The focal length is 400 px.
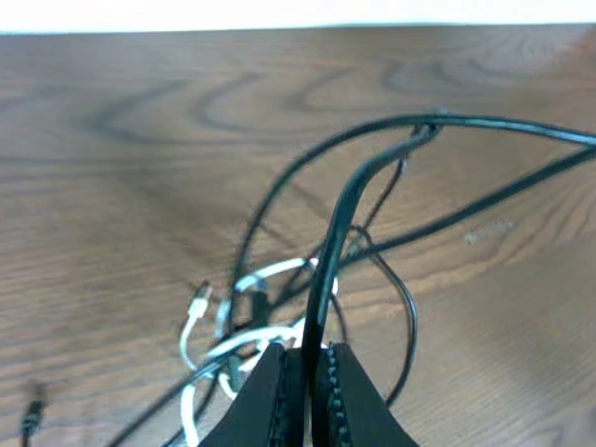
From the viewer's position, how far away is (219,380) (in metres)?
0.327

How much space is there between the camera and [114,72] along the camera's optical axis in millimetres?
389

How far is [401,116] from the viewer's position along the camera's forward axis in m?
0.490

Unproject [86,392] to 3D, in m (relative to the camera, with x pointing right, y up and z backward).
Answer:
(-0.155, -0.124, -0.297)

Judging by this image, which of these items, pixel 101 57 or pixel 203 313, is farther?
pixel 101 57

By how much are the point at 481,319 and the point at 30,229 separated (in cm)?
43.7

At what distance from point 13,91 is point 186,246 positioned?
0.660 feet

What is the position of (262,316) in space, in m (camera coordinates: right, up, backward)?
(-0.031, -0.080, -0.352)

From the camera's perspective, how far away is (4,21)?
0.361 meters

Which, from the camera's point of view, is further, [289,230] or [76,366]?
[289,230]

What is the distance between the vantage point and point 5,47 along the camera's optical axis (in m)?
0.363

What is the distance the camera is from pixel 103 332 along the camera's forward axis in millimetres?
314

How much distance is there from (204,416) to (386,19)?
1.689 feet

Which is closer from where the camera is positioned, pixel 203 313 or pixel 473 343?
pixel 203 313

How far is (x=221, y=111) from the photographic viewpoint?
0.414 meters

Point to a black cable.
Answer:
(337, 236)

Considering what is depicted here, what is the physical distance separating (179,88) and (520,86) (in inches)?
19.67

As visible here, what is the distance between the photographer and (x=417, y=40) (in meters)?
0.552

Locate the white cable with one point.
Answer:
(225, 314)
